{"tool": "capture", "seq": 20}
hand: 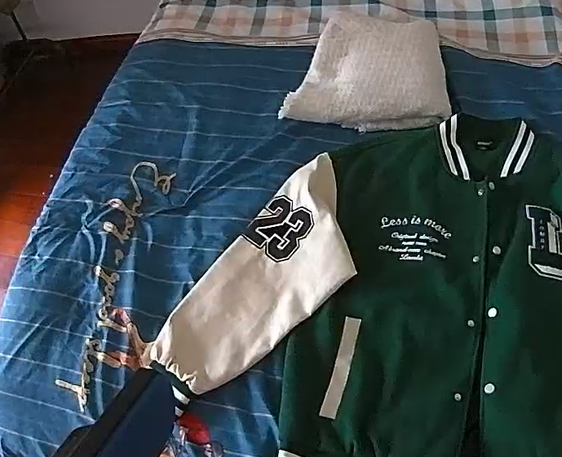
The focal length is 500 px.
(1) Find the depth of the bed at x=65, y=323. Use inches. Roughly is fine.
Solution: 29 inches
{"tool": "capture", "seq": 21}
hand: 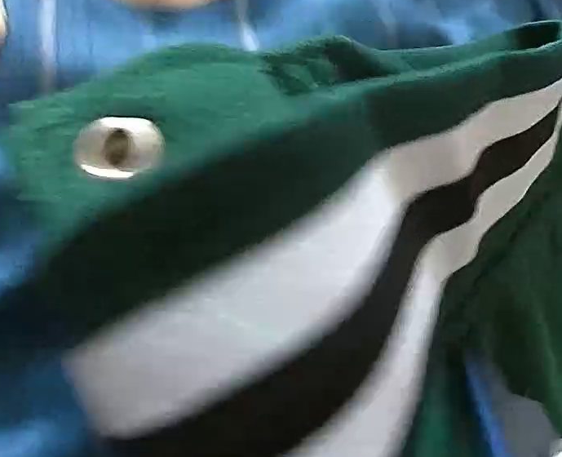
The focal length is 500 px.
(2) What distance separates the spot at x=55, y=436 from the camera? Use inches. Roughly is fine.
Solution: 4 inches
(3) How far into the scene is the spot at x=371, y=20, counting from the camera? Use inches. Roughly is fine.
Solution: 7 inches
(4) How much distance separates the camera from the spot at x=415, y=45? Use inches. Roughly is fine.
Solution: 8 inches
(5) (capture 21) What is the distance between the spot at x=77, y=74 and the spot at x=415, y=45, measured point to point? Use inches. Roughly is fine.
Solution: 6 inches
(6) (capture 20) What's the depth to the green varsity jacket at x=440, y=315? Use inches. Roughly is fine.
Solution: 25 inches
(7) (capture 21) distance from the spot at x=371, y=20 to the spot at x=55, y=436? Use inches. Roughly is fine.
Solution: 7 inches
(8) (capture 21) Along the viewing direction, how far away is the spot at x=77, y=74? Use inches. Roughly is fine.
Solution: 4 inches
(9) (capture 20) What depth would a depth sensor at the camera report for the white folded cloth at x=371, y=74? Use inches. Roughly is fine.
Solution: 33 inches
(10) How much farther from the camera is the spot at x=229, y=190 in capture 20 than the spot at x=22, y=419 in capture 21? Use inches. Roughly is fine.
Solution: 29 inches
